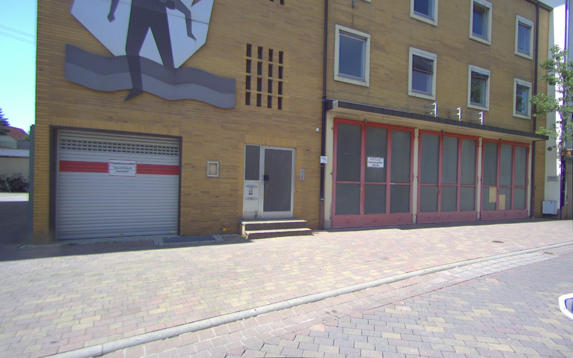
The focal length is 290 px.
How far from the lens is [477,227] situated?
10.1 meters

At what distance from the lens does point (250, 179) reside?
27.4ft

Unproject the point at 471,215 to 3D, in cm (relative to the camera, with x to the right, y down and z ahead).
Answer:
(779, 140, 1250)

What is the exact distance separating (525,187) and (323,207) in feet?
37.9

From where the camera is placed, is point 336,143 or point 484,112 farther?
point 484,112

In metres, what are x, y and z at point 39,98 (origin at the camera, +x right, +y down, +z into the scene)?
(-5.26, -1.67, 6.21)

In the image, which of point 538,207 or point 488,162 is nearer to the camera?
point 488,162

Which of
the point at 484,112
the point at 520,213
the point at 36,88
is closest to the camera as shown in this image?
the point at 36,88

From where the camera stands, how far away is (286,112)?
343 inches

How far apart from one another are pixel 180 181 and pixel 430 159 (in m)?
9.13

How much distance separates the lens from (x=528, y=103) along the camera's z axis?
1432cm

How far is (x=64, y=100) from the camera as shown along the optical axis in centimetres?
639

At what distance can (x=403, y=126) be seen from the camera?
10727 mm

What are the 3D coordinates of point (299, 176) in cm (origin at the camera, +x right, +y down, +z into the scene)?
(33, -13, 889)

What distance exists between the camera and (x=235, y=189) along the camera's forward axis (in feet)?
26.5

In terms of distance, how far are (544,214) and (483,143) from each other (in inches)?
221

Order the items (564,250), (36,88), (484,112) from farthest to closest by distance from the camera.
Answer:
(484,112) > (564,250) > (36,88)

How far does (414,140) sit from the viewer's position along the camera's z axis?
36.0 ft

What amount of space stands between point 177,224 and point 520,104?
16.4 m

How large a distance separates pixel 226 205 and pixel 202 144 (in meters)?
1.67

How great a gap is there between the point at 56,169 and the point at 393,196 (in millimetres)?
9885

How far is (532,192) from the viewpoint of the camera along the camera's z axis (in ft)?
48.0
